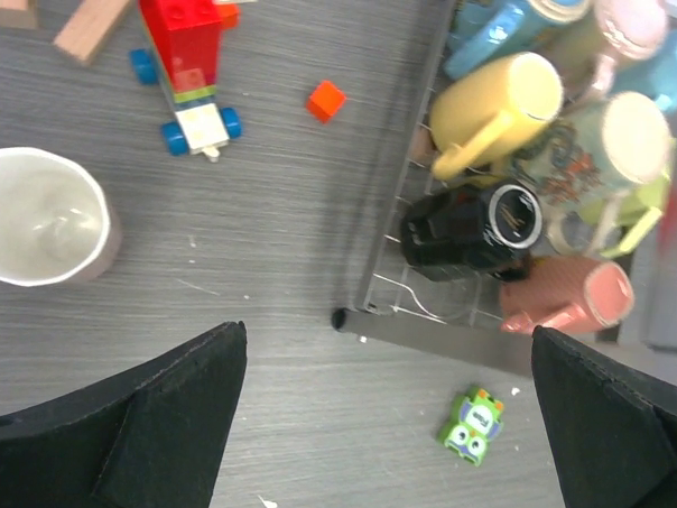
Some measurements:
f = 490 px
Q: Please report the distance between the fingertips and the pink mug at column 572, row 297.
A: About 11.7 in
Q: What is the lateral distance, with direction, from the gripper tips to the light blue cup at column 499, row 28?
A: Right: 3.4 in
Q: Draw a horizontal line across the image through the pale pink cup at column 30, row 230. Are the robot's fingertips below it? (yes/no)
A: Yes
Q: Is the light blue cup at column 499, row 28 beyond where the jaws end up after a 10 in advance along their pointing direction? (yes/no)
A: Yes
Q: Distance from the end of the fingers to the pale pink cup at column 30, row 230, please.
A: About 13.8 in
